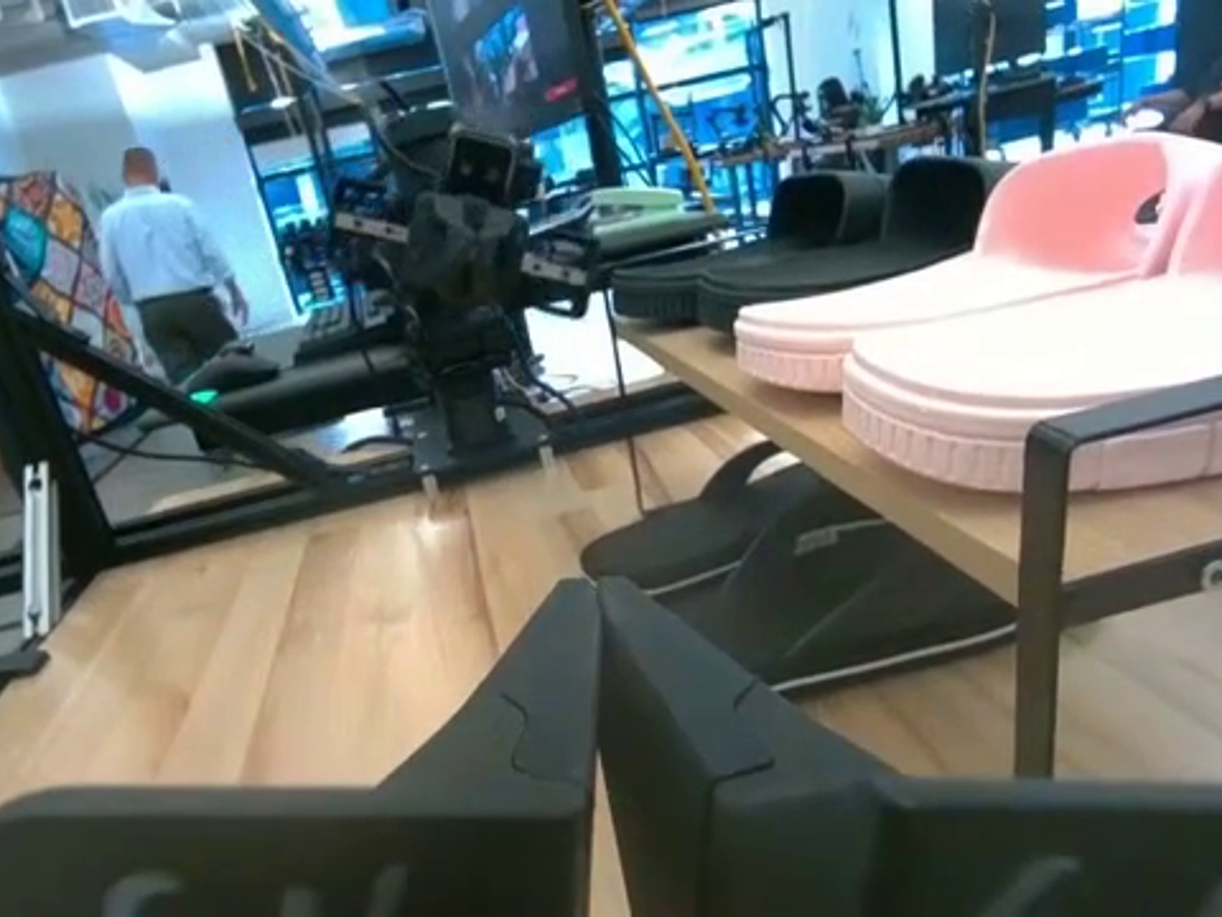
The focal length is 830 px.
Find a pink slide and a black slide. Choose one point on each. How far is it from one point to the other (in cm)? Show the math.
Pink slide: at (1065, 243), depth: about 32.4 cm
Black slide: at (826, 202), depth: about 47.2 cm
Offset in the image plane: about 7.4 cm
Depth offset = 47.2 - 32.4 = 14.8 cm
Total distance = sqrt(offset in the image plane^2 + depth offset^2) = sqrt(7.4^2 + 14.8^2) = 16.5 cm
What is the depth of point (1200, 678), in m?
0.334
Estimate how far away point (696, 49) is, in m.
4.077
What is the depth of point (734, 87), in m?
4.111
